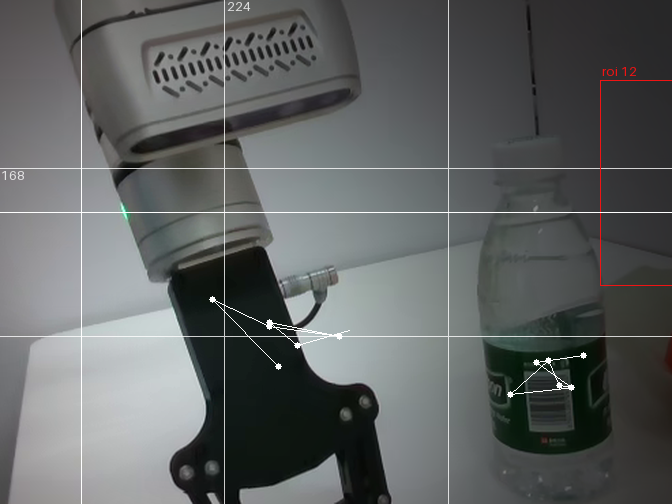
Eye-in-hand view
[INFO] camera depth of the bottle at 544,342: 38.8 centimeters.
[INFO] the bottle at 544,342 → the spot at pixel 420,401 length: 18.0 centimeters.
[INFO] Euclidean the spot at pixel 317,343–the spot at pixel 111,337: 23.1 centimeters.
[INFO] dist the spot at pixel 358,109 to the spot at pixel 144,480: 52.4 centimeters.
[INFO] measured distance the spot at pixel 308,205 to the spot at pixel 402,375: 35.2 centimeters.
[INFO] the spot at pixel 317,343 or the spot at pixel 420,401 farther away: The spot at pixel 317,343.
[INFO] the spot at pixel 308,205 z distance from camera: 91.5 centimeters.
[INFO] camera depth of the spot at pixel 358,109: 90.7 centimeters.
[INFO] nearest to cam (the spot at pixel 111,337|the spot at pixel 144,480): The spot at pixel 144,480.
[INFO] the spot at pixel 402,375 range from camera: 60.3 centimeters.
